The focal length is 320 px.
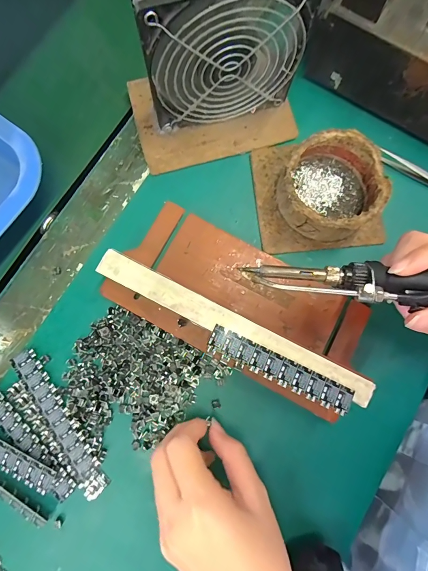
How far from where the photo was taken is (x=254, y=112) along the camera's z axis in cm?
30.3

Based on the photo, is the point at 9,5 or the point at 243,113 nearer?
the point at 243,113

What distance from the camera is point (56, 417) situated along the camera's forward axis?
0.833 feet

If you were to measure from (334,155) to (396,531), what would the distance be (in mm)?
305

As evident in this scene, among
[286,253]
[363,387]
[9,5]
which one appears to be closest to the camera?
[363,387]

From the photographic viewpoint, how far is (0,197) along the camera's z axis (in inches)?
11.62

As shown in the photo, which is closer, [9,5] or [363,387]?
[363,387]

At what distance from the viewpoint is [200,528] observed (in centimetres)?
18.1

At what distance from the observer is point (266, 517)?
0.661 feet

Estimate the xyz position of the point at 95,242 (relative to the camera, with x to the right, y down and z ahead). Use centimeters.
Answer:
(-10.6, -3.9, 28.6)

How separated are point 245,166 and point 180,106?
0.08 meters

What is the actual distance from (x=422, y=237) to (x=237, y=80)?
0.591 ft

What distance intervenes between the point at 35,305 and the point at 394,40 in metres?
0.36

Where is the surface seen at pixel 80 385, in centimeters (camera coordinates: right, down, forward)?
(-10.9, 8.1, 26.1)

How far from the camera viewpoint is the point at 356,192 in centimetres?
29.7

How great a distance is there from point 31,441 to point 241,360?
176 millimetres

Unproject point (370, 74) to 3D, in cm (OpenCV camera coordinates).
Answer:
(13.4, -18.2, 27.8)

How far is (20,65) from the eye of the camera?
32.9cm

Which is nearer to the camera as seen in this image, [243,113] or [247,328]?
[247,328]

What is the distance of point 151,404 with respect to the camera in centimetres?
26.1

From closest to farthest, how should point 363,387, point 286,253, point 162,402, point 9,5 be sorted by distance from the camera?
1. point 363,387
2. point 162,402
3. point 286,253
4. point 9,5

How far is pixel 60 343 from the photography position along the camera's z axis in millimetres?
269

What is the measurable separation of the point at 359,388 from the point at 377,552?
0.14m
